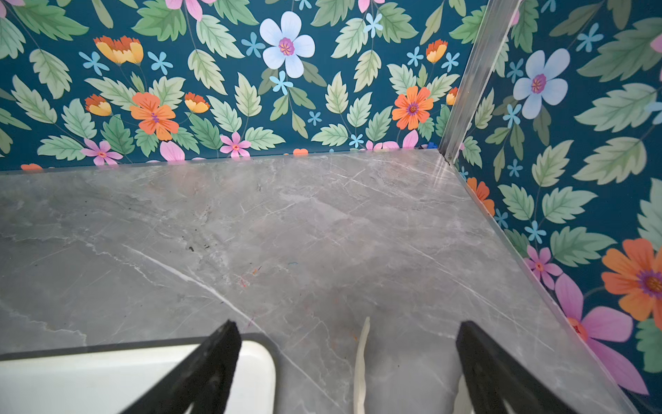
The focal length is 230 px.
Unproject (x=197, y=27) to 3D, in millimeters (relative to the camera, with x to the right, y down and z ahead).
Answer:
(-201, -257, 365)

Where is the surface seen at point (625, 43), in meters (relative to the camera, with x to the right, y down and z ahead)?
(0.315, -0.164, 0.220)

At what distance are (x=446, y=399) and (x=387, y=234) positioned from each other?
0.189 metres

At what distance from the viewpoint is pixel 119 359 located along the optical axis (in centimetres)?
25.1

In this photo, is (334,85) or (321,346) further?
(334,85)

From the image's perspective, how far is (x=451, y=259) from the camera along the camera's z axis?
0.321 meters

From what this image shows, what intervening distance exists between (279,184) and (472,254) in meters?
0.329

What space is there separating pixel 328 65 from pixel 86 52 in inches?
14.39

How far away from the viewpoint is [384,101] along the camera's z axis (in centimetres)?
46.1

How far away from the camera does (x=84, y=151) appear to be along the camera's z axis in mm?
478

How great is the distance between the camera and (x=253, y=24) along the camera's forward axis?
14.38 inches

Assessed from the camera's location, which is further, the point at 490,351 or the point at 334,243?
the point at 334,243

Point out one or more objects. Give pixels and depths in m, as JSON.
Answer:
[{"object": "tray", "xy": [106, 377], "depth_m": 0.245}]

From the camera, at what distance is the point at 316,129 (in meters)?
0.489

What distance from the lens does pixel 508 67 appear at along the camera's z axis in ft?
1.211

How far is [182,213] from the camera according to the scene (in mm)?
387

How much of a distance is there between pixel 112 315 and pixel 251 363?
0.175 metres

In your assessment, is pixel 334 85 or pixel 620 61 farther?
pixel 334 85
